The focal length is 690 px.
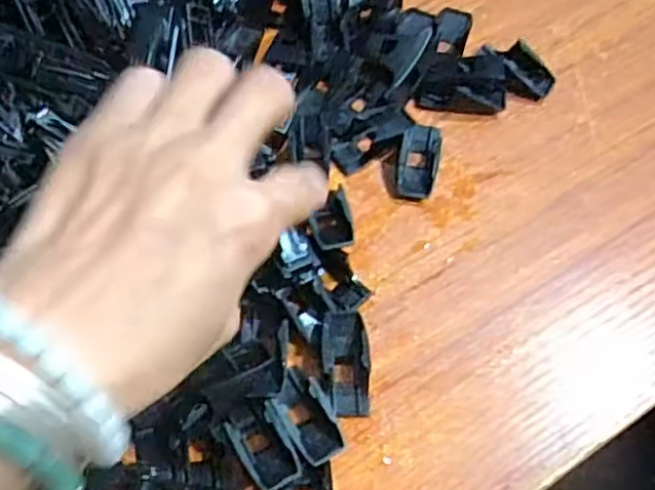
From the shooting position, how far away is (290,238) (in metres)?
0.269

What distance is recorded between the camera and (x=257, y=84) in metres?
0.222

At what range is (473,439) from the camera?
0.863 ft

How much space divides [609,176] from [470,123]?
0.070 metres

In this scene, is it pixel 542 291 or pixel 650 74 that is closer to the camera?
pixel 542 291

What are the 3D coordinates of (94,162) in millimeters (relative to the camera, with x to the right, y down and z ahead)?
(-66, -23, 197)

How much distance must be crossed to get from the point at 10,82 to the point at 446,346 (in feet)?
0.682

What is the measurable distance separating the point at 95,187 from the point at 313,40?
0.596 feet

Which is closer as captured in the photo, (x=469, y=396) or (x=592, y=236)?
(x=469, y=396)

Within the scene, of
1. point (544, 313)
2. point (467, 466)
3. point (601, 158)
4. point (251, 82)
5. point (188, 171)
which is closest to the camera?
point (188, 171)

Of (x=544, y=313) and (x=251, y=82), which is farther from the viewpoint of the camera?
(x=544, y=313)

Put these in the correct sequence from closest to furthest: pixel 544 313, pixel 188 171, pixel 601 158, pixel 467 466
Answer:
pixel 188 171, pixel 467 466, pixel 544 313, pixel 601 158

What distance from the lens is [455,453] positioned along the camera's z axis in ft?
0.854

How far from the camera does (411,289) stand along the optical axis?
0.294 metres

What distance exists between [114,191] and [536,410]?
181mm

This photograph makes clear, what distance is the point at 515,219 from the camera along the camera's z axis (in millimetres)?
314

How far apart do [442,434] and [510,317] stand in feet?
0.196

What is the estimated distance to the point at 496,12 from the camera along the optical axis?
37.9cm

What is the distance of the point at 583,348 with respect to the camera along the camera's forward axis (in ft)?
0.935

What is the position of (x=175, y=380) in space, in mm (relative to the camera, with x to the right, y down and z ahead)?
(-43, 38, 191)

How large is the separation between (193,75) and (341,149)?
0.119m

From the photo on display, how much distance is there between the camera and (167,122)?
206mm

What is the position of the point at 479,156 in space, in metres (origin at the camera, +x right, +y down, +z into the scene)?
(0.073, -0.042, 0.331)
